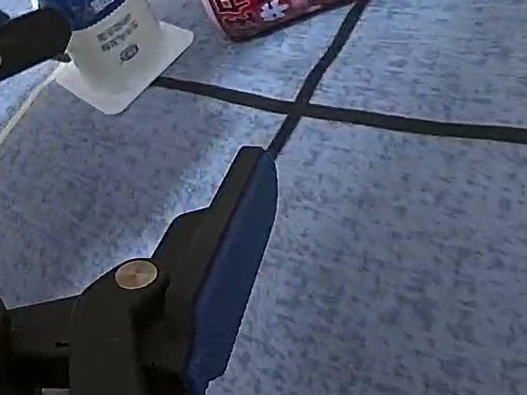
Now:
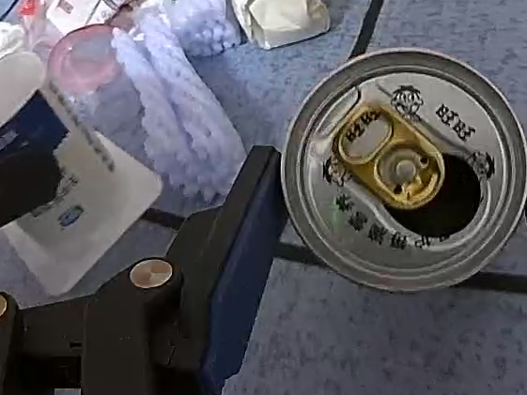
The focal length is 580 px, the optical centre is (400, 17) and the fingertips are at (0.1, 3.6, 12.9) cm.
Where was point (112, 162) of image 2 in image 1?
[158, 23]
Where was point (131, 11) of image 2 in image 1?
out of view
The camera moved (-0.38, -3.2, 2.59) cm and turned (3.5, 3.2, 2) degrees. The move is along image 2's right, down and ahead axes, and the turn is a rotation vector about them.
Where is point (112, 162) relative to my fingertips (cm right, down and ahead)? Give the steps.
In image 1: (158, 23)
Lens distortion: too large to triangulate
Depth by eye ≈ 17.8 cm
Right of the camera ≈ -10.0 cm
Down from the camera ≈ 5.0 cm
Offset = (right, down, depth) − fingertips = (-10.0, 5.0, 17.8) − (0.1, 3.6, 12.9) = (-10.1, 1.4, 4.9) cm
Would closing now pinch that exact spot? no
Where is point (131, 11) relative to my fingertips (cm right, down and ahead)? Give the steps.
In image 1: out of view, so can't triangulate
Depth by eye ≈ 28.5 cm
Right of the camera ≈ -14.3 cm
Down from the camera ≈ -0.3 cm
Offset = (right, down, depth) − fingertips = (-14.3, -0.3, 28.5) − (0.1, 3.6, 12.9) = (-14.4, -3.9, 15.6) cm
Would closing now pinch that exact spot? no
